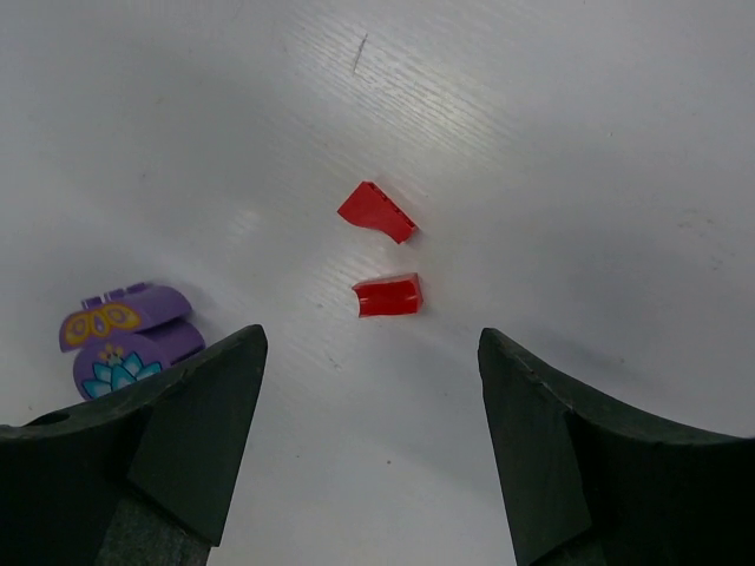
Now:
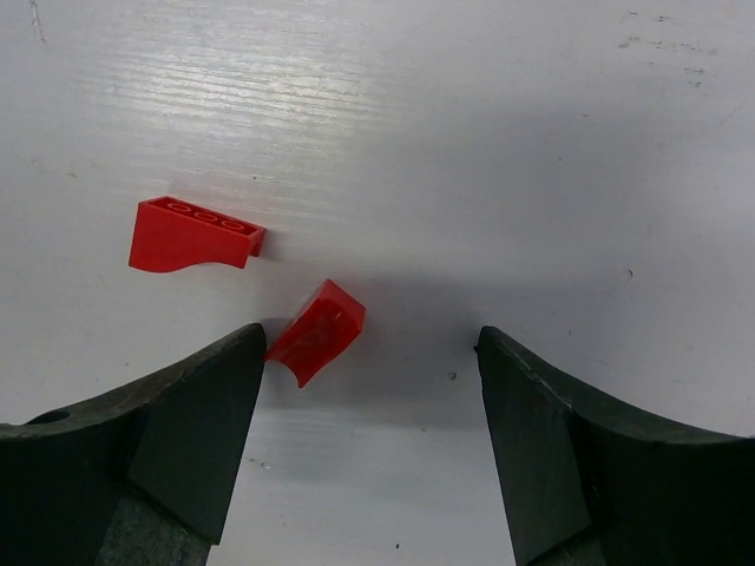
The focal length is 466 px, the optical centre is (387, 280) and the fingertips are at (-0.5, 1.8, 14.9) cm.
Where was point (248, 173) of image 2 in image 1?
[424, 192]
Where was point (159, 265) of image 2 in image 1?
[355, 221]
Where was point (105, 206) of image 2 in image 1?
[334, 170]
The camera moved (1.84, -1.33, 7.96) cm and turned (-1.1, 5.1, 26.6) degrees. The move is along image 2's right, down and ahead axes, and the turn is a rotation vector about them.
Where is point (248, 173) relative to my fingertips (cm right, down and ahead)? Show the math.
In image 1: (424, 192)
Lens distortion: small
Without the rotation = (424, 192) rotated by (1.1, -5.1, -26.6) degrees = (338, 185)
Disparity in x = 338 - 248 = 90 px
Pixels from centre = 338 - 387 = -49 px
Depth = (focal length * move right - pixels from centre * move ahead) / disparity = (466 * 1.84 - (-49) * 7.96) / 90 = (857.44 - (-390.04)) / 90 = 1247.48 / 90 = 13.9 cm
Right of the camera = (x - centre x) * depth / focal length = (248 - 387) * 13.9 / 466 = -4.1 cm
Down from the camera = (y - centre y) * depth / focal length = (173 - 280) * 13.9 / 466 = -3.2 cm
From the fingertips = (right, down, depth) - fingertips = (-4.1, -3.2, 13.9) - (-0.5, 1.8, 14.9) = (-3.6, -5.0, -1.0) cm
If I closed now, would that point be between the fingertips? no
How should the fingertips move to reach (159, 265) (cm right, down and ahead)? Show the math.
In image 1: (355, 221)
Lens distortion: small
Without the rotation = (355, 221) rotated by (1.1, -5.1, -26.6) degrees = (289, 242)
Disparity in x = 289 - 159 = 130 px
Pixels from centre = 289 - 387 = -98 px
Depth = (focal length * move right - pixels from centre * move ahead) / disparity = (466 * 1.84 - (-98) * 7.96) / 130 = (857.44 - (-780.08)) / 130 = 1637.52 / 130 = 12.6 cm
Right of the camera = (x - centre x) * depth / focal length = (159 - 387) * 12.6 / 466 = -6.2 cm
Down from the camera = (y - centre y) * depth / focal length = (265 - 280) * 12.6 / 466 = -0.4 cm
From the fingertips = (right, down, depth) - fingertips = (-6.2, -0.4, 12.6) - (-0.5, 1.8, 14.9) = (-5.7, -2.2, -2.3) cm
If I closed now, would that point be between the fingertips? no
